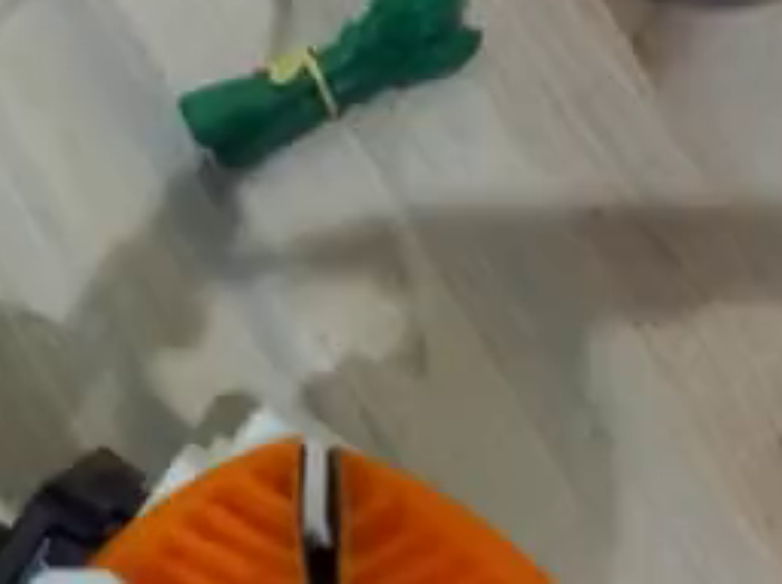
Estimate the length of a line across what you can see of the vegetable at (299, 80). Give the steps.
Actual size ≈ 9.7 cm
Edges: (190, 131), (467, 3)
Size in pixels = sqrt((467 - 190)^2 + (131 - 3)^2) = 305 px
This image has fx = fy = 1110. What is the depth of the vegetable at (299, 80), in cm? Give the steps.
Distance = focal length * actual size / size in pixels = 1110 * 9.7 / 305 = 35.3 cm
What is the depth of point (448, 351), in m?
0.388
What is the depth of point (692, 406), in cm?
38.3
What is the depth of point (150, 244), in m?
0.394
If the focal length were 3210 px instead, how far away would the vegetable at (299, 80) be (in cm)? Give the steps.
Distance = focal length * actual size / size in pixels = 3210 * 9.7 / 305 = 102.1 cm
